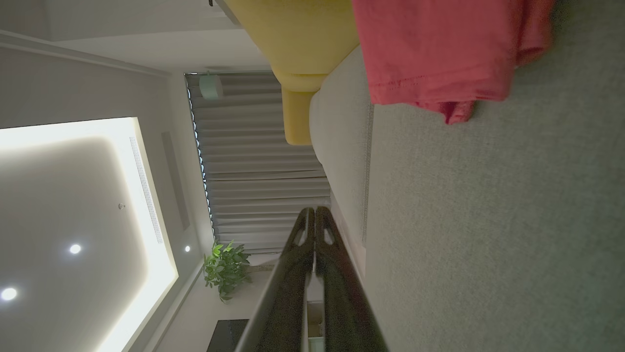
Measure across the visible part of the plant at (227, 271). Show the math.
Real span ≈ 57.8 cm
Endpoints: (204, 273), (246, 270)
Span in pixels = √((246 - 204)² + (273 - 270)²) = 42 px
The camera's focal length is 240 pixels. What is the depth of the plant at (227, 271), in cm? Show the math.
Depth = focal length · real span / span in pixels = 240 · 57.8 / 42 = 330.3 cm
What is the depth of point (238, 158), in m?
3.713
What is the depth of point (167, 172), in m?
3.313
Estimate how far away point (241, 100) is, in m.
3.432
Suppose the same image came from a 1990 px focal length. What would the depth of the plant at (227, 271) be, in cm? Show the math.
Depth = focal length · real span / span in pixels = 1990 · 57.8 / 42 = 2738.6 cm
